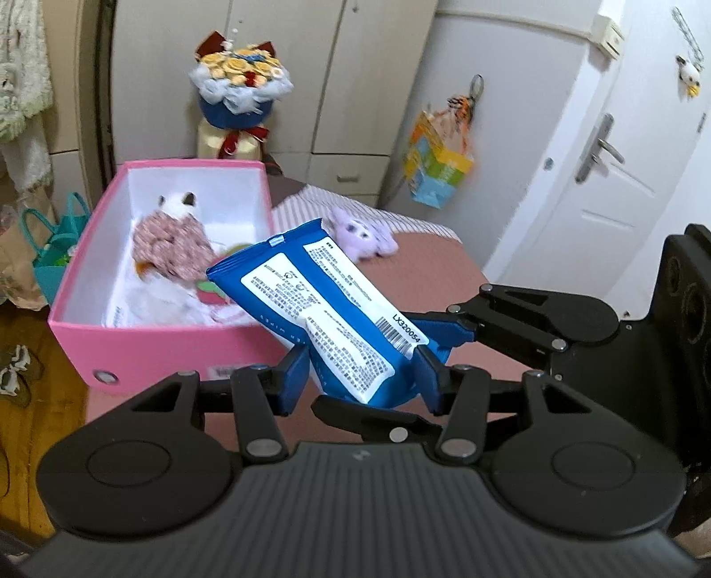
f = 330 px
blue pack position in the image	(310, 307)
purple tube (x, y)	not in view
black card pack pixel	not in view
